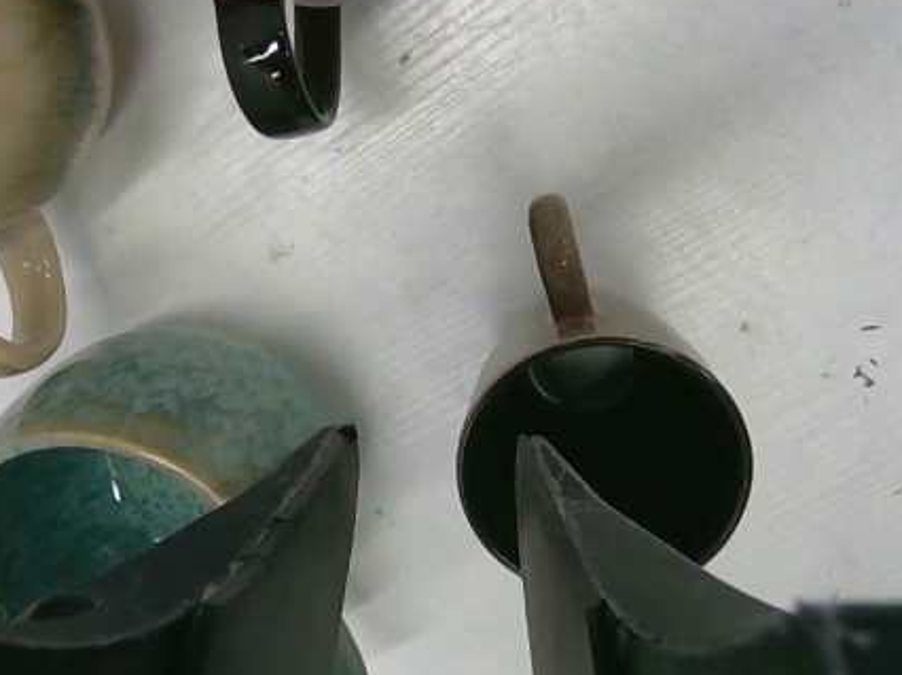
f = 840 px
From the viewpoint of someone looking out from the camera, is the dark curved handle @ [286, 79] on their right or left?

Left

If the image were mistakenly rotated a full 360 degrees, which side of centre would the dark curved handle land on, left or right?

Left

